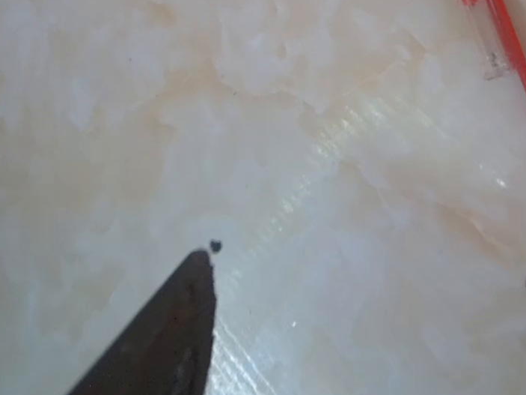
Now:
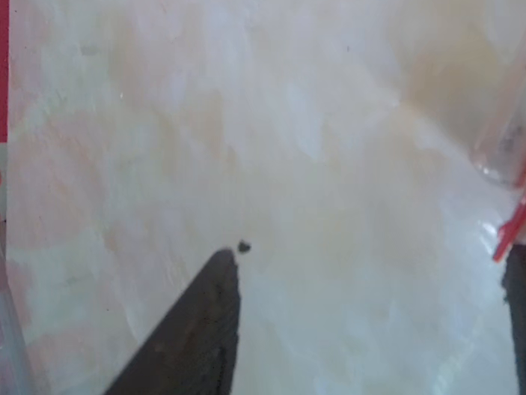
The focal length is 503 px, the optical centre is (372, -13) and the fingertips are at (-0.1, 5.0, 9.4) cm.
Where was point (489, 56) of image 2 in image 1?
[212, 77]
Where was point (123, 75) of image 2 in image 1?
out of view
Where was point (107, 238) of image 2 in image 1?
out of view
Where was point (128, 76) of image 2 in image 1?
out of view
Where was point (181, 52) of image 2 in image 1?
out of view
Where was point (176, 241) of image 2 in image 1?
out of view
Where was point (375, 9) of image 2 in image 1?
[156, 39]
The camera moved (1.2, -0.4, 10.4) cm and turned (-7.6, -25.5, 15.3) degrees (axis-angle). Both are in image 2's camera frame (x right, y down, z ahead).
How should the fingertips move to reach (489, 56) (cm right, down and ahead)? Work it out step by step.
Same point in image 1: (212, 77)
Lens distortion: small, but non-square pixels can throw off triangulation
Depth ≈ 10.0 cm
Right of the camera = (x − centre x) × depth ÷ focal length = (489 − 372) × 10.0 ÷ 503 = 2.3 cm
Down from the camera = (y − centre y) × depth ÷ focal length = (56 − (-13)) × 10.0 ÷ 503 = 1.4 cm
From the fingertips = (right, down, depth) − fingertips = (2.3, 1.4, 10.0) − (-0.1, 5.0, 9.4) = (2.4, -3.6, 0.6) cm
Would the fingertips close on that exact spot? no
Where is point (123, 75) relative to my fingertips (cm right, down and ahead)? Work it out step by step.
Same point in image 1: out of view, so can't triangulate
Depth ≈ 24.7 cm
Right of the camera ≈ -12.2 cm
Down from the camera ≈ 4.0 cm
From the fingertips = (right, down, depth) − fingertips = (-12.2, 4.0, 24.7) − (-0.1, 5.0, 9.4) = (-12.1, -1.0, 15.3) cm
Would the fingertips close on that exact spot? no
